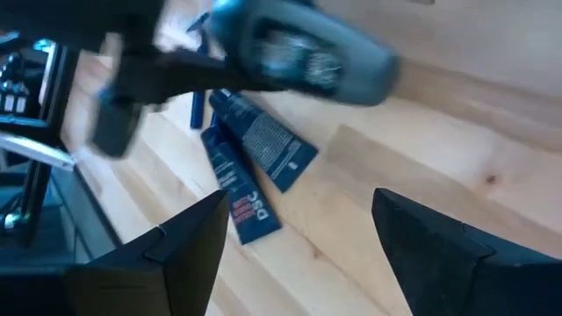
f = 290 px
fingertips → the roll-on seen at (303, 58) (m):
0.07
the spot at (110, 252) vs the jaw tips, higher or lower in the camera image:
lower
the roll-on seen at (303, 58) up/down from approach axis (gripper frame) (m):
0.05 up
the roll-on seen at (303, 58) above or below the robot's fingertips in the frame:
above
